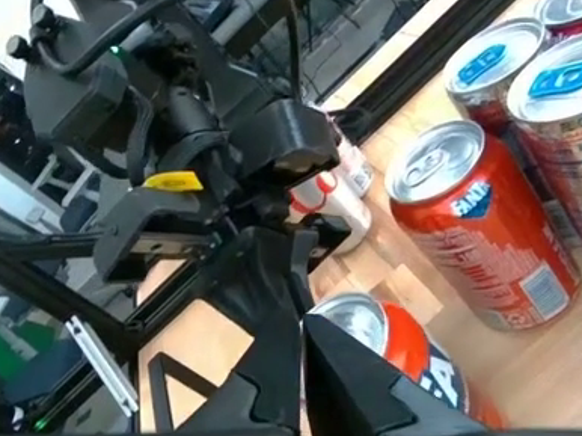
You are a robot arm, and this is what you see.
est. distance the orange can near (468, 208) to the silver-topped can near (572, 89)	6.3 cm
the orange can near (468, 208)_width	6.0 cm
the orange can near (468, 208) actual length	12.5 cm
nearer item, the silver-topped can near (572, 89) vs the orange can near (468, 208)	The silver-topped can
